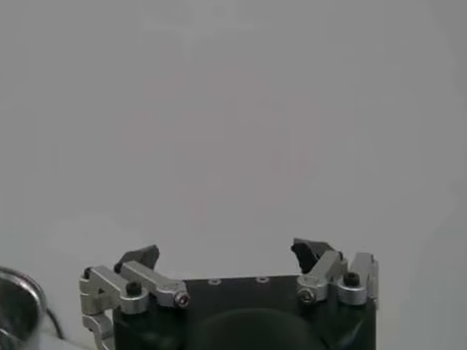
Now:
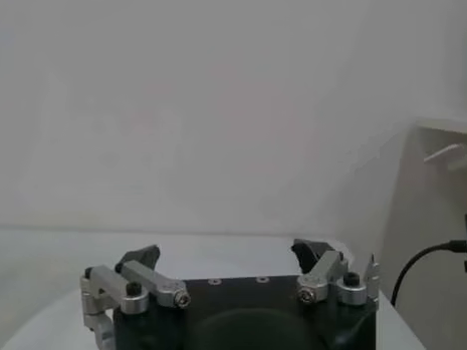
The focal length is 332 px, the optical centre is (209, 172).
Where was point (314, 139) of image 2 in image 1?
out of view
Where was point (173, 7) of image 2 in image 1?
[325, 155]
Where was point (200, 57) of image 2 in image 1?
[354, 218]
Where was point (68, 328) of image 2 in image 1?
out of view
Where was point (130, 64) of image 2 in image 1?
[261, 212]
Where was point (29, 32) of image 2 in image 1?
[157, 162]
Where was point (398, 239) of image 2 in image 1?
out of view
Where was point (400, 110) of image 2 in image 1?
out of view
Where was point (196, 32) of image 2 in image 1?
[353, 188]
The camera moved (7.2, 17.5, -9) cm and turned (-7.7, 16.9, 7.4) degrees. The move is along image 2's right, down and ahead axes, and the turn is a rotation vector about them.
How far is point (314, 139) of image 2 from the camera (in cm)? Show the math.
Same point in image 1: out of view, so can't triangulate
Estimated depth ~ 57.4 cm
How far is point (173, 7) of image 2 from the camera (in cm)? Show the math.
Same point in image 1: (325, 155)
Lens distortion: small
Corrected for the turn = (325, 155) rotated by (7.7, -16.9, -7.4) degrees = (218, 104)
Shift in y = 104 - 7 = 97 px
Pixels from centre = 104 - 172 = -68 px
Depth = (focal length * move down - pixels from centre * move ahead) / shift = (332 * 17.5 - (-68) * (-9)) / 97 = (5810 - 612) / 97 = 5198 / 97 = 53.6 cm
